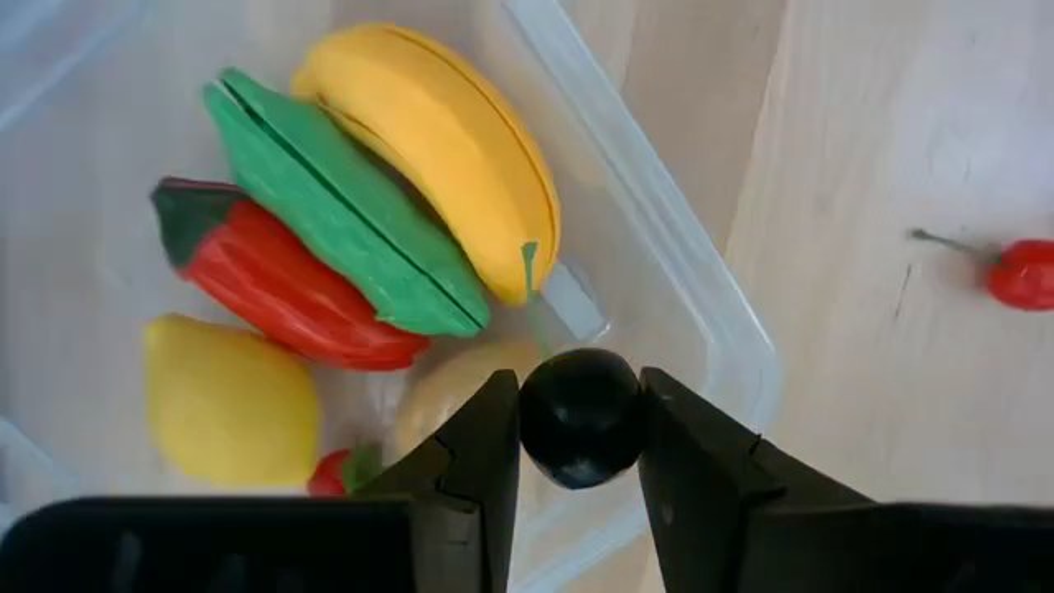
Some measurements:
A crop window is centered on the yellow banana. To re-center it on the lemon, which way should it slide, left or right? left
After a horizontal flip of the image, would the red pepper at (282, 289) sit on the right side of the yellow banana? yes
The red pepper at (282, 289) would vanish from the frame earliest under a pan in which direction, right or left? right
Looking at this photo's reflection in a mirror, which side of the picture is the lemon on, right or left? right
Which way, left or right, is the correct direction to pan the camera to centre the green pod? left
